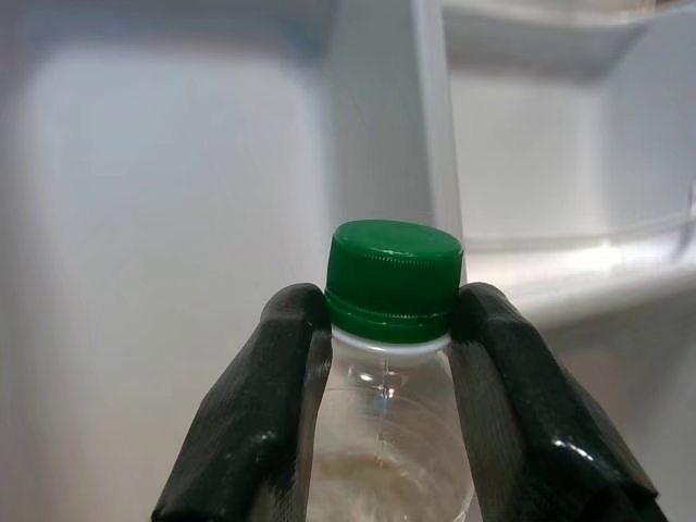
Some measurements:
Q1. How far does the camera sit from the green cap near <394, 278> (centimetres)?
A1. I'd say 8 centimetres.

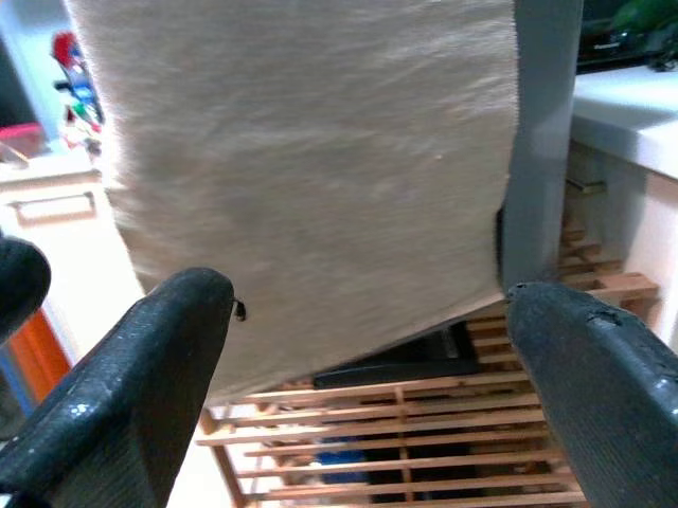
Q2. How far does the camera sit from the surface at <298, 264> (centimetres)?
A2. I'd say 33 centimetres.

